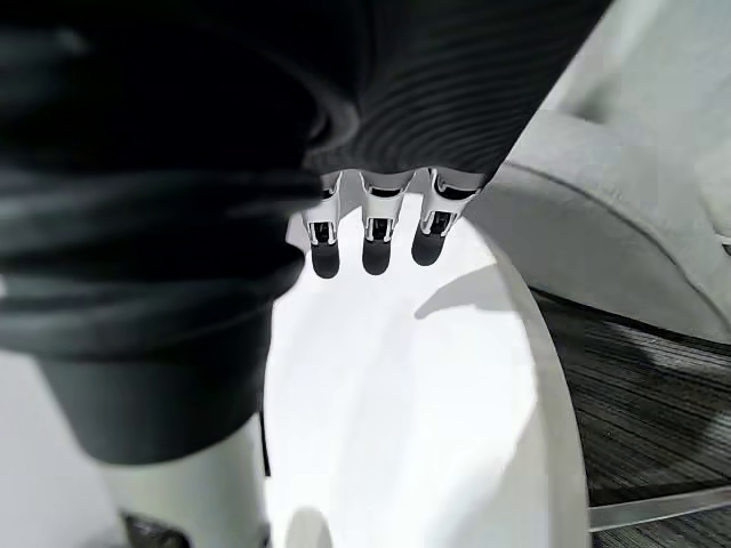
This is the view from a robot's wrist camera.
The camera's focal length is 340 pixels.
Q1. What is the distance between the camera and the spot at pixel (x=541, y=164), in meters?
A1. 0.261 meters.

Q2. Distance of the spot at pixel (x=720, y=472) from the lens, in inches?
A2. 17.9 inches.

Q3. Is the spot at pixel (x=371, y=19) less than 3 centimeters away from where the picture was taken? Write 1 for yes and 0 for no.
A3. 0

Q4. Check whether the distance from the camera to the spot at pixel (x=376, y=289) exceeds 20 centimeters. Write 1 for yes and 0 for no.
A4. 1

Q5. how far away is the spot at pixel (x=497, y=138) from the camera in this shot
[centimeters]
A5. 7.5 centimeters.

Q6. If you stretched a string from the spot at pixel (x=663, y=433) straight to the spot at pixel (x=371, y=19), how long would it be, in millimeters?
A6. 714 millimeters.

